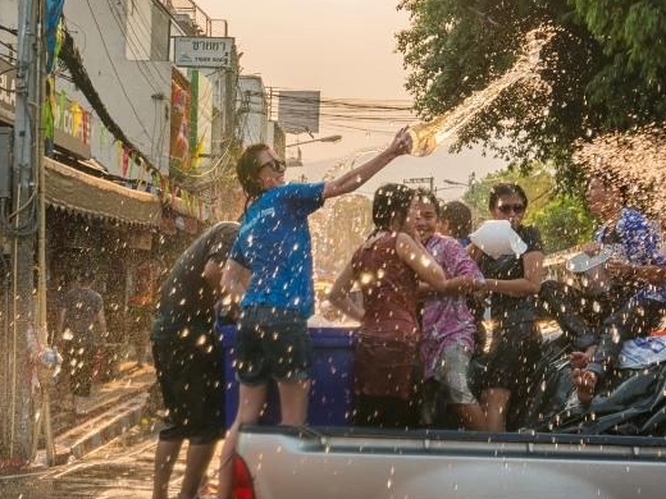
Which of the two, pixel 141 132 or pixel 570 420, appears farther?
pixel 141 132

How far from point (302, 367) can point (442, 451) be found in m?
1.07

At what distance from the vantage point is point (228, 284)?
621cm

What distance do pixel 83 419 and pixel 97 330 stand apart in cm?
140

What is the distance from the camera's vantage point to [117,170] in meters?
28.0

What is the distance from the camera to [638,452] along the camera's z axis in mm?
5226

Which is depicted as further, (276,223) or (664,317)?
(664,317)

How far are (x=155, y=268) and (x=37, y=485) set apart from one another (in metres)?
19.9

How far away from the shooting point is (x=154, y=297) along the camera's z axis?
27.0 metres

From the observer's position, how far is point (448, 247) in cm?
692

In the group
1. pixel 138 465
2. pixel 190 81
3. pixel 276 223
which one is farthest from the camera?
pixel 190 81

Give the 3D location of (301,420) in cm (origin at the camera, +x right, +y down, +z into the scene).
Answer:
(-15, 81, 610)

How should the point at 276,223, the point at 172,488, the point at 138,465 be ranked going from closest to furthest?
the point at 276,223 < the point at 172,488 < the point at 138,465

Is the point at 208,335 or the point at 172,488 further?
the point at 172,488

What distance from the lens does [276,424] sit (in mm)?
6170

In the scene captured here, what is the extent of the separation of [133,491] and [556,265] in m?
3.94

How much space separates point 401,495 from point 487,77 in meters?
16.6

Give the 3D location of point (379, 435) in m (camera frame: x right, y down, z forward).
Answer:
(0.19, 0.76, 5.30)

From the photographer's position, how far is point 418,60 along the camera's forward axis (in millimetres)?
23683

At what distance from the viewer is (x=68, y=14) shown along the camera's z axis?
112 ft

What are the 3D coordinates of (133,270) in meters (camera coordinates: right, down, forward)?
(-4.44, 0.47, 28.34)

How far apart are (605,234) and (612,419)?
231 cm

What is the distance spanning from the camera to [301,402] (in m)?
6.09
